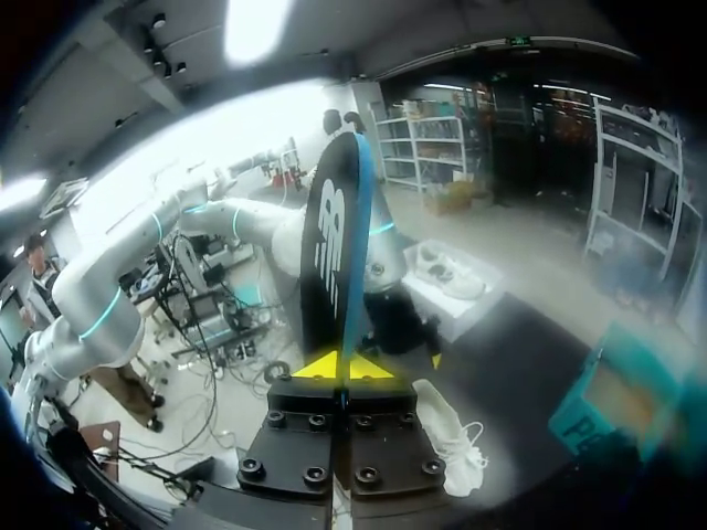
Give an estimate of the distance between the spot at pixel column 160, row 309 and the spot at pixel column 213, row 393. I need it in centimeters. Leave out the unit.
=> 196
Say whether the spot at pixel column 433, row 198 is located less than 500 cm from the camera that shot this.
=> yes
Guess how far the spot at pixel column 521, row 177 is from the lens. I need it in centimeters. Leave out the unit.
=> 351
what depth is the spot at pixel column 160, row 309 at
I need it in centimeters. Leave out the unit.
=> 248
Depth to the spot at pixel column 213, row 393, please. I need it in centimeters. Leave out the unit.
=> 139
Depth-wise, the spot at pixel column 254, row 139 or the spot at pixel column 515, row 419: which comes first?
=> spot at pixel column 515, row 419
What's the spatial distance between the spot at pixel column 433, row 198 and the spot at pixel column 515, row 419? I need it in centimeters. Leave out the unit.
=> 319
